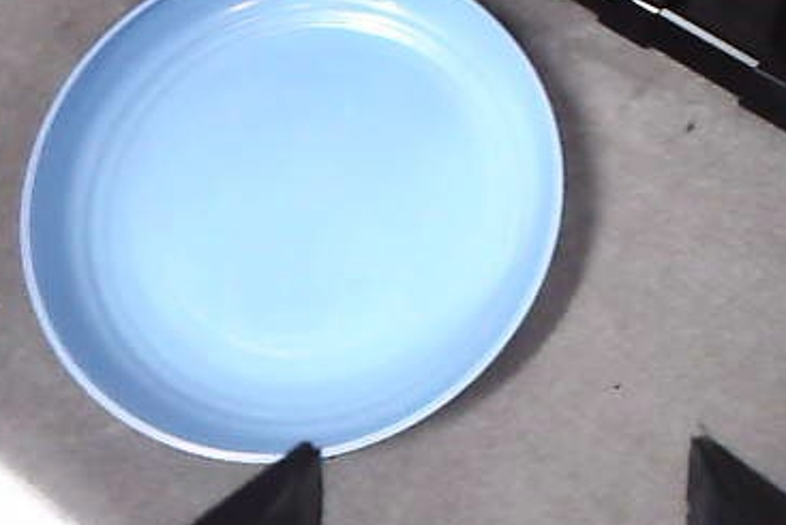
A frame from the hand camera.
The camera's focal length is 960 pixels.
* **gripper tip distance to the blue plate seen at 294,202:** 268 mm
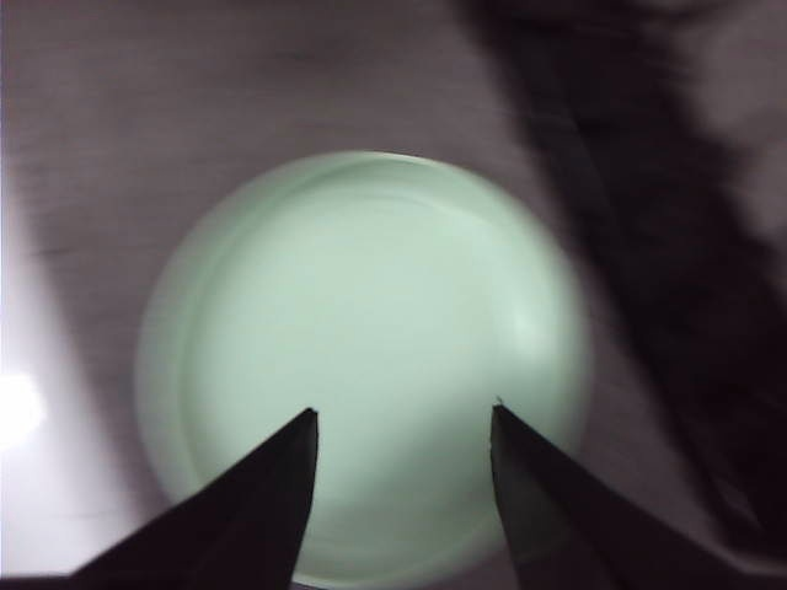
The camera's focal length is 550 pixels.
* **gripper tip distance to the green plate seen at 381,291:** 173 mm
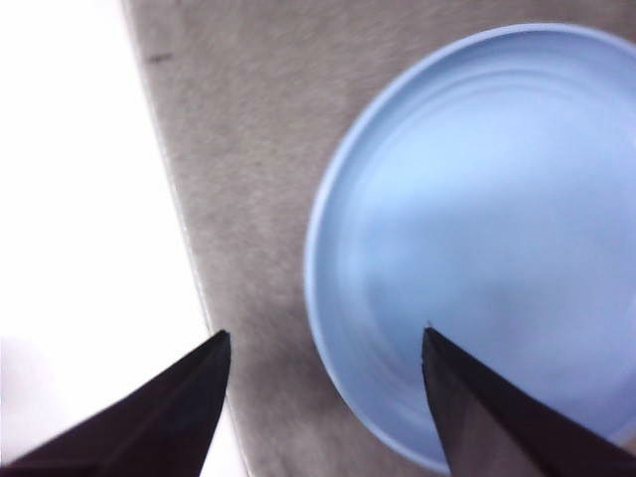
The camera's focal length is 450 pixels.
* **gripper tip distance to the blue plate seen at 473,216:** 105 mm
